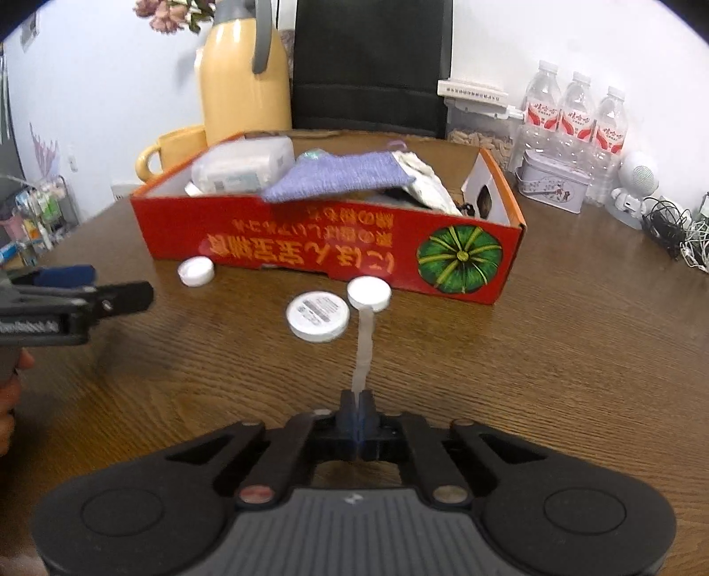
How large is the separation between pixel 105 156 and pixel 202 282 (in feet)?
3.99

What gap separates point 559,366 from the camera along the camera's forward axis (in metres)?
0.20

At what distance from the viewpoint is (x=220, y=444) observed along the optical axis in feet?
0.25

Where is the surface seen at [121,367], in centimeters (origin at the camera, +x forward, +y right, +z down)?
(18.9, -16.6, 3.4)

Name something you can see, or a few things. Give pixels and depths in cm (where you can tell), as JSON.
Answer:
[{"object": "tin", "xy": [554, 182], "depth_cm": 38.6}, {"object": "purple knitted cloth", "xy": [341, 175], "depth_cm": 21.0}, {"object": "translucent strip", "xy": [364, 346]}, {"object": "white cap", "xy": [196, 271], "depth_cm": 25.1}, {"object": "labelled white lid", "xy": [317, 316], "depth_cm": 21.5}, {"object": "small white speaker", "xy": [638, 186]}]

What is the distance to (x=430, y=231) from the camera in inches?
8.15

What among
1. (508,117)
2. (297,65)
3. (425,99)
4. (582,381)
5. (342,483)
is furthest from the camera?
(297,65)

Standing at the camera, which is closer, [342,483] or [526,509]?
[526,509]

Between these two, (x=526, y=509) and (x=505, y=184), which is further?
(x=505, y=184)

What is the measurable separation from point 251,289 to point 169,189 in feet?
0.52

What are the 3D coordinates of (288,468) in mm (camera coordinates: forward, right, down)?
(65, -14, 32)

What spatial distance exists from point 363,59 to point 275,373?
19.13 inches

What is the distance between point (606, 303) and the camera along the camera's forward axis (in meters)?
0.25

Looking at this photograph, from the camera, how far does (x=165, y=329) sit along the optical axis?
21.7 cm

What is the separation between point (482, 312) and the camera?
9.27 inches

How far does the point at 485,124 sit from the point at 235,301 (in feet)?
1.35

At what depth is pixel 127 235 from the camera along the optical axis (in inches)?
13.02

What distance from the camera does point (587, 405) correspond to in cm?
17.4
